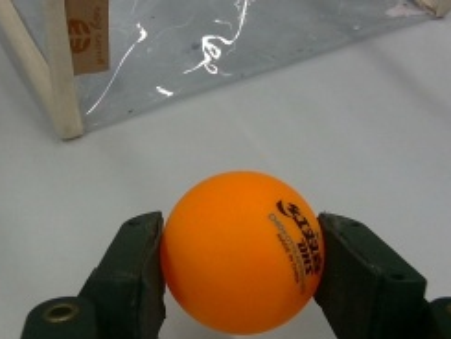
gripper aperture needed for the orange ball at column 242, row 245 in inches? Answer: Around 1.2 inches across.
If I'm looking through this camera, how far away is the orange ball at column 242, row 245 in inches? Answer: That's 2.7 inches.
